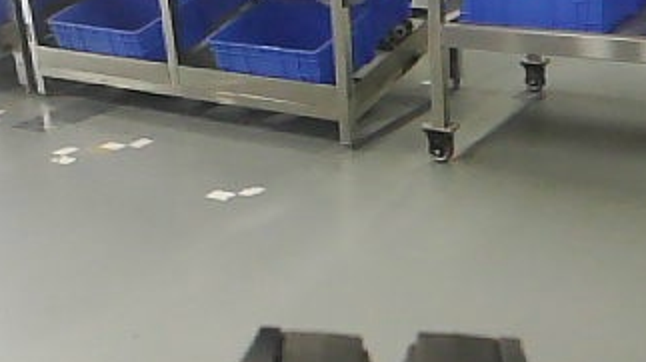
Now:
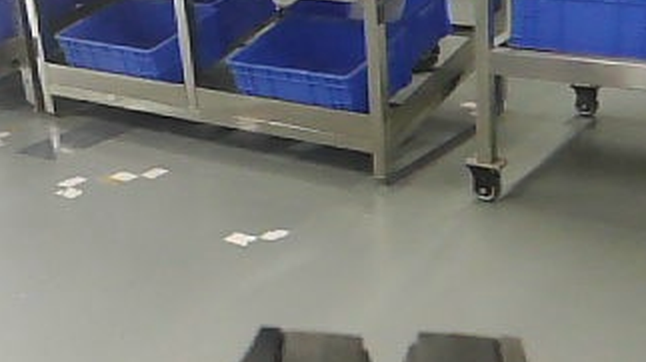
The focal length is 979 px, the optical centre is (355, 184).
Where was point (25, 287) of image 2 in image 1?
[28, 237]
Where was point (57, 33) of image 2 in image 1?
[48, 18]
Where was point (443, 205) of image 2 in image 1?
[402, 165]
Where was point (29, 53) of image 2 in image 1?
[21, 37]
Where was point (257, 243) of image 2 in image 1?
[236, 198]
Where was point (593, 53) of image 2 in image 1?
[531, 25]
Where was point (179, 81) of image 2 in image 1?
[162, 60]
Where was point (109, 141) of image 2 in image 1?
[96, 116]
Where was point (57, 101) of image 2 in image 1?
[48, 81]
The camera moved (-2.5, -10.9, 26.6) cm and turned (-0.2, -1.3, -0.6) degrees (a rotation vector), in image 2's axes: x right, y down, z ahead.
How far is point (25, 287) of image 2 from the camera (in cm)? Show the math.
Same point in image 1: (28, 237)
Lens distortion: small
Without the rotation = (28, 237) rotated by (0.2, 1.3, 0.6) degrees = (52, 230)
Shift in y = 230 − 287 = -57 px
Pixels from centre = 230 − 184 = 46 px
Depth = (focal length × move down − pixels from centre × move ahead) / shift = (979 × (-10.9) − 46 × 26.6) / (-57) = (-10671.1 − 1223.6) / (-57) = -11894.7 / (-57) = 208.7 cm
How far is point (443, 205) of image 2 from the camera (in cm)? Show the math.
Same point in image 1: (402, 165)
Lens distortion: small
Without the rotation = (402, 165) rotated by (0.2, 1.3, 0.6) degrees = (425, 162)
Shift in y = 162 − 205 = -43 px
Pixels from centre = 162 − 184 = -22 px
Depth = (focal length × move down − pixels from centre × move ahead) / shift = (979 × (-10.9) − (-22) × 26.6) / (-43) = (-10671.1 − (-585.2)) / (-43) = -10085.9 / (-43) = 234.6 cm
